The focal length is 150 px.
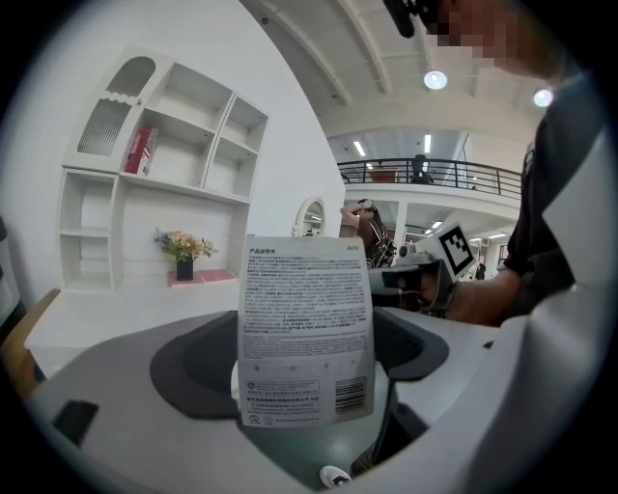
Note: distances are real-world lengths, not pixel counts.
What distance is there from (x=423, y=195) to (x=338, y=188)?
2.494m

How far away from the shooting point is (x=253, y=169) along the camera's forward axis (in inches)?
32.59

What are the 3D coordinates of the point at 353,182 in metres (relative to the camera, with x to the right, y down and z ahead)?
(1.395, -1.845, 4.145)

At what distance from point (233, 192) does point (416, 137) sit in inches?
237.73

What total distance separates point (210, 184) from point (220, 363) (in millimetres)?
1079

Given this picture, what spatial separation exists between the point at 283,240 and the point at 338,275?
0.046 metres

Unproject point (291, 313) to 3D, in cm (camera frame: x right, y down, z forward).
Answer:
(-1.1, 4.6, 8.9)

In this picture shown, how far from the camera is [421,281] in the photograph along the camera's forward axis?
0.507 ft

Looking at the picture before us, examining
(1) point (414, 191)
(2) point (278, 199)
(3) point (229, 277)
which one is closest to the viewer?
(3) point (229, 277)

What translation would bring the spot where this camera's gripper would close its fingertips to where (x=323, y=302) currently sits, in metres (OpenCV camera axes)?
(0.002, -0.013, -0.017)

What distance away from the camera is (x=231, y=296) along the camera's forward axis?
2.305ft

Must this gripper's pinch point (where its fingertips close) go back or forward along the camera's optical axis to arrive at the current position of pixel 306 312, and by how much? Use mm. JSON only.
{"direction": "back", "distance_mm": 20}

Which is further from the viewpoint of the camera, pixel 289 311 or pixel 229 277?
pixel 229 277

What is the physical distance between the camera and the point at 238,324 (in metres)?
0.084

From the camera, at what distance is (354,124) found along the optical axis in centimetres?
392.4

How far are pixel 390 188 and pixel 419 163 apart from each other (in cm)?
124.0

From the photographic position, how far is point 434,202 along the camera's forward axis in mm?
2807

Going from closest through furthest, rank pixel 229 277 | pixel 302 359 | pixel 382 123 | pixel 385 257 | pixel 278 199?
pixel 302 359 < pixel 229 277 < pixel 385 257 < pixel 278 199 < pixel 382 123

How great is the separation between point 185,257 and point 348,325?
0.852m

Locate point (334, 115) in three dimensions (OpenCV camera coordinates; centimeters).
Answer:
(95.9, -465.2, 422.9)

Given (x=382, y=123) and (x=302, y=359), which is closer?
(x=302, y=359)

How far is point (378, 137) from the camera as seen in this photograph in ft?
13.792

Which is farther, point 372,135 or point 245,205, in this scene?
point 372,135

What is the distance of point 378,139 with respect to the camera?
4.322 m

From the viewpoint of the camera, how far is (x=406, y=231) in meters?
3.529

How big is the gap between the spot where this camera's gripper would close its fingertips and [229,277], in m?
0.946

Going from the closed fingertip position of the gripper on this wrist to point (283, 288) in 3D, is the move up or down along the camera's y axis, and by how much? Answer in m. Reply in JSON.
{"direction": "up", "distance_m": 0.023}
